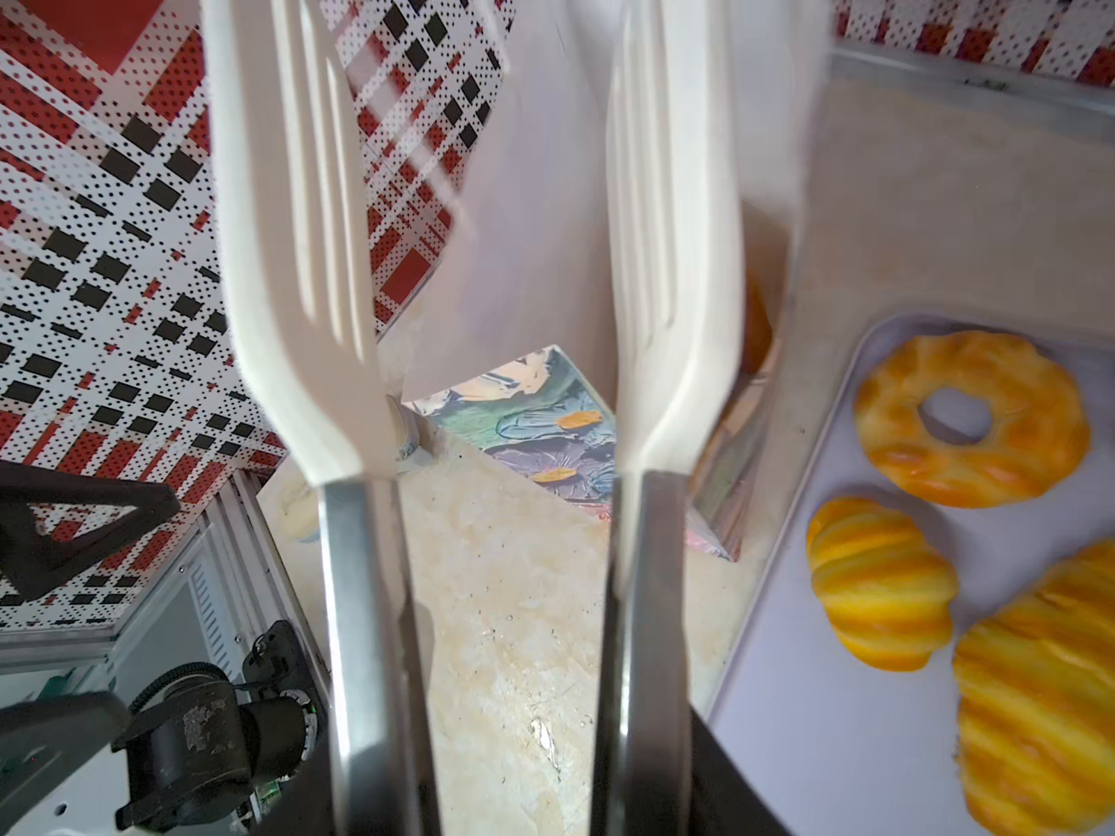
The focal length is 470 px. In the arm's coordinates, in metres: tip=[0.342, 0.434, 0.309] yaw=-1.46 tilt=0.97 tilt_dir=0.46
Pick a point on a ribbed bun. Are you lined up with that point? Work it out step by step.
Ribbed bun: at (879, 582)
Going straight down, the gripper lands at: (502, 675)
Offset right in the picture ~ 0.113 m
Offset up in the picture ~ 0.029 m
Picture right, in the arm's axes = (cos(yaw), sin(yaw)) = (cos(-1.46), sin(-1.46)) = (0.111, -0.994)
Picture up, in the arm's axes = (-sin(yaw), cos(yaw)) = (0.994, 0.111)
Move = offset right * picture right + offset up * picture up = 0.113 * (0.111, -0.994) + 0.029 * (0.994, 0.111) = (0.041, -0.109) m
Goal = tip + move = (0.342, 0.434) + (0.041, -0.109) = (0.383, 0.325) m
Distance to move = sqrt(0.041**2 + (-0.109)**2) = 0.116 m
Lined up (within 0.02 m)? 0.116 >= 0.02, so no
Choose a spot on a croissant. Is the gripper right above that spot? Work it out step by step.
Croissant: at (1060, 687)
Going straight down, the gripper lands at: (502, 675)
Offset right in the picture ~ 0.172 m
Offset up in the picture ~ -0.017 m
Picture right, in the arm's axes = (cos(yaw), sin(yaw)) = (cos(-1.46), sin(-1.46)) = (0.111, -0.994)
Picture up, in the arm's axes = (-sin(yaw), cos(yaw)) = (0.994, 0.111)
Move = offset right * picture right + offset up * picture up = 0.172 * (0.111, -0.994) + (-0.017) * (0.994, 0.111) = (0.002, -0.173) m
Goal = tip + move = (0.342, 0.434) + (0.002, -0.173) = (0.344, 0.261) m
Distance to move = sqrt(0.002**2 + (-0.173)**2) = 0.173 m
Lined up (within 0.02 m)? 0.173 >= 0.02, so no
